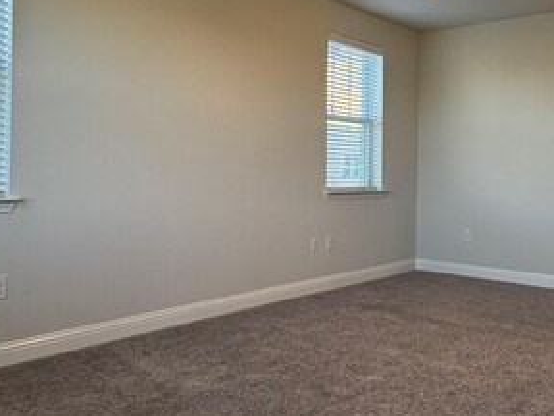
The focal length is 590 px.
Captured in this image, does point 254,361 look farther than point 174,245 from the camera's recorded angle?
No

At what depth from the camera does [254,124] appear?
4.57 meters

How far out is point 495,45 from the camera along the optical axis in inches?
218

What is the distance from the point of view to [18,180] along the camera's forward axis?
3370 millimetres

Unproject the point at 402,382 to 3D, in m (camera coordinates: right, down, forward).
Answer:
(0.64, 0.86, 2.98)

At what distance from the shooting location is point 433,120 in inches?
239

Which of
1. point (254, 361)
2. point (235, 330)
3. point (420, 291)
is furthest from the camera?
point (420, 291)

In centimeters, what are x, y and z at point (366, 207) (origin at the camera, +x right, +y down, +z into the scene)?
(87, -2, 561)

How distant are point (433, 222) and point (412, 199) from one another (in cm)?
33

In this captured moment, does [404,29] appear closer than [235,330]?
No

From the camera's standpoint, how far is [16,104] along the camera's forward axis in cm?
332

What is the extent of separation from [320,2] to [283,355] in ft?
9.96

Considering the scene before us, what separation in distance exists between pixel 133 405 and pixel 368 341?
58.2 inches

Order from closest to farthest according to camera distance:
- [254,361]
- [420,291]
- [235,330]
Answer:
[254,361], [235,330], [420,291]

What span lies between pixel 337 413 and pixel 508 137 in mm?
3828

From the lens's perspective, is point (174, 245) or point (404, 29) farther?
point (404, 29)

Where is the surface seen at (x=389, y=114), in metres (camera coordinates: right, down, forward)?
(1.14, -0.94, 5.82)

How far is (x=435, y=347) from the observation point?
3530 millimetres

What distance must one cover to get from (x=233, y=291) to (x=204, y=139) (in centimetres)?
114

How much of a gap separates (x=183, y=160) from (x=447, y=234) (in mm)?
3102

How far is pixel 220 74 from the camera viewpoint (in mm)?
4294

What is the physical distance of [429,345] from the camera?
3570mm

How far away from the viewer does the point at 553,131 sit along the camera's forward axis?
17.1ft
